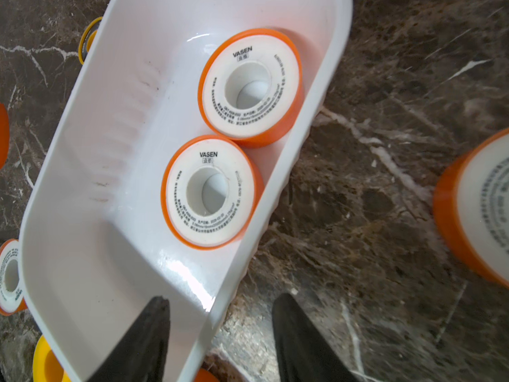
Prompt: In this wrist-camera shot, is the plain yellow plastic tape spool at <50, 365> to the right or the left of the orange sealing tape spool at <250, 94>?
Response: left

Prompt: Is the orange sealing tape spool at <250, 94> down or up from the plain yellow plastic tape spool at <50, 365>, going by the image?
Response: up

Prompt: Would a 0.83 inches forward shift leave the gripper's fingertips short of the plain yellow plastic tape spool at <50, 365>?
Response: Yes

